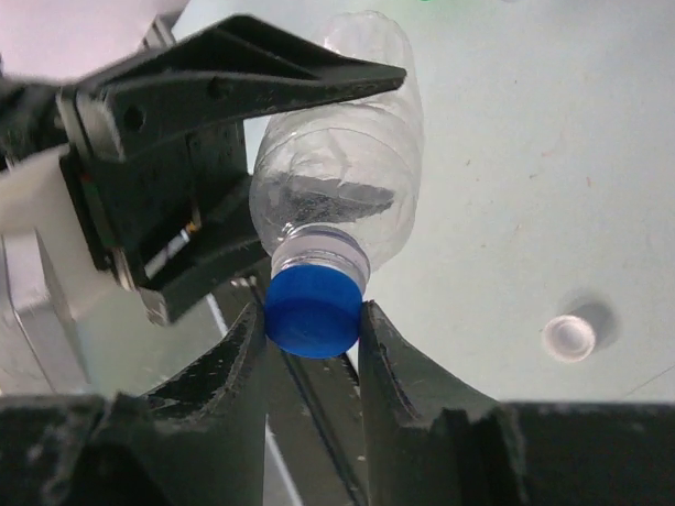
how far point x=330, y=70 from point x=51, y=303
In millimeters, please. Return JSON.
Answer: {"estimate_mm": 134}
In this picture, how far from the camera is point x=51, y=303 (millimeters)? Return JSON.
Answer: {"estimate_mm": 125}
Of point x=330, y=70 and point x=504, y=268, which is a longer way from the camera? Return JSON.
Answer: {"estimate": "point x=504, y=268"}
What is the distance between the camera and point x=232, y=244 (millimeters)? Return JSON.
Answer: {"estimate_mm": 199}
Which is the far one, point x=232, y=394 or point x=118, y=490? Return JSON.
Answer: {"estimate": "point x=232, y=394"}
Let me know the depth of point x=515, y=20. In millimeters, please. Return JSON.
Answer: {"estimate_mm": 371}
